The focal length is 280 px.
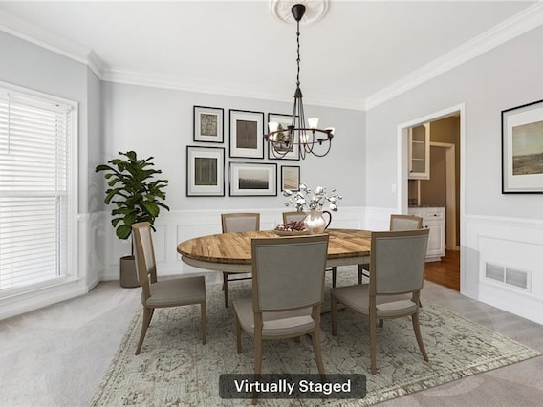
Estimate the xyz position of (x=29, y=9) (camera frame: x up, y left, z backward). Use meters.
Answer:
(1.74, 2.16, -2.56)

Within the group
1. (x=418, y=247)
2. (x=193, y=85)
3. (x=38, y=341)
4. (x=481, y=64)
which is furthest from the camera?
(x=193, y=85)

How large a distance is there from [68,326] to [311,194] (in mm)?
3494

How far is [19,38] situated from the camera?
2.76 meters

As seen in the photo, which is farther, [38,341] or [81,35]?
[81,35]

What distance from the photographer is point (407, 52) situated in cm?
323

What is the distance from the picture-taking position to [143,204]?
11.3 feet

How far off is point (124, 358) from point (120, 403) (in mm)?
468

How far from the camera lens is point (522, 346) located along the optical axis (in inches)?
81.2

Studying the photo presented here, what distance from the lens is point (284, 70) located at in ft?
12.3

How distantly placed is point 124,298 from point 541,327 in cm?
402

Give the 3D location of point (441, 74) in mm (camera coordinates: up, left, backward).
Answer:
(1590, -2099, -3442)

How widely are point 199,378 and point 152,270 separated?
0.96 metres

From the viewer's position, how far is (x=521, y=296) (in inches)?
103

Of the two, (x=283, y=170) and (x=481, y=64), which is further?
(x=283, y=170)

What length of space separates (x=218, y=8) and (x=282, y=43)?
81 centimetres

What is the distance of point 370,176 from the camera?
4.89m

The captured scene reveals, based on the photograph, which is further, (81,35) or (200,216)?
(200,216)

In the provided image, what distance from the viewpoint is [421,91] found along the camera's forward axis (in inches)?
148

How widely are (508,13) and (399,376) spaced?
3225 millimetres

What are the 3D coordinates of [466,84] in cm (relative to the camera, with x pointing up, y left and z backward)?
(134, -220, -314)

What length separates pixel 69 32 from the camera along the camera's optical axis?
290 centimetres

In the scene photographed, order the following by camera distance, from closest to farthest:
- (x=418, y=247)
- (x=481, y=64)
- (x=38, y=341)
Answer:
(x=418, y=247), (x=38, y=341), (x=481, y=64)
